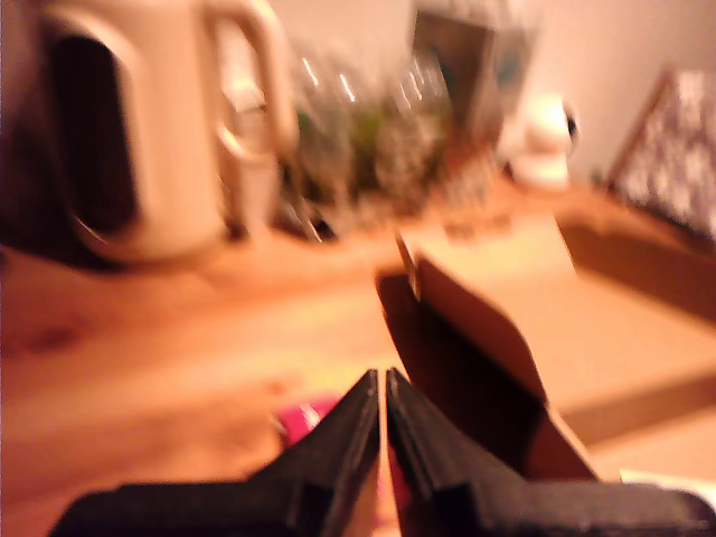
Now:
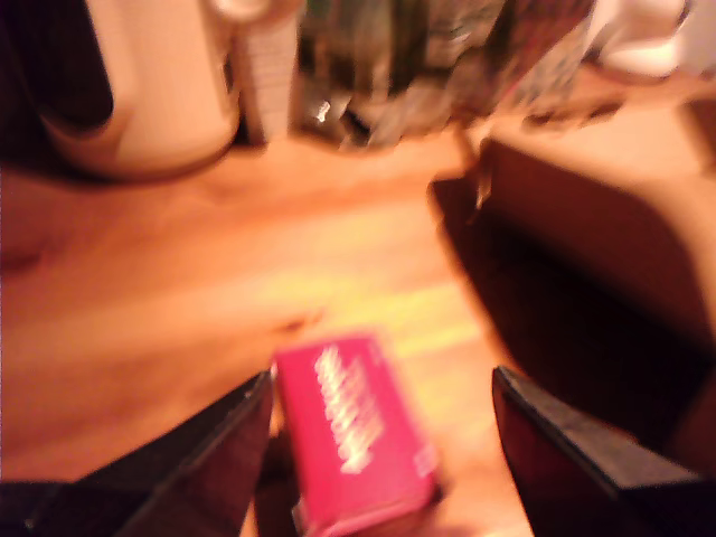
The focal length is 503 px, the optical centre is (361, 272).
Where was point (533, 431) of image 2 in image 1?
on the gripper
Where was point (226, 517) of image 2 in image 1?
on the gripper
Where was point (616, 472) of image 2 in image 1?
on the gripper
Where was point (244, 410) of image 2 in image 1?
on the gripper
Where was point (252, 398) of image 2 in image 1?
on the gripper
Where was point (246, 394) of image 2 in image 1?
on the gripper
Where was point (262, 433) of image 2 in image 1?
on the gripper
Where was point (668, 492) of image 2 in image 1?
on the gripper
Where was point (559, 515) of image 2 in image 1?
on the gripper
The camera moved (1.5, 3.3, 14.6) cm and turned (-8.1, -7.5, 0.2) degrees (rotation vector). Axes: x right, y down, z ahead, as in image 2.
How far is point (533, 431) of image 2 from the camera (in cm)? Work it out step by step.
In image 1: it moves with the camera, so can't triangulate
Depth by eye ≈ 10.0 cm
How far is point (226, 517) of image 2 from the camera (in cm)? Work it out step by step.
In image 1: it moves with the camera, so can't triangulate
Depth by eye ≈ 9.8 cm
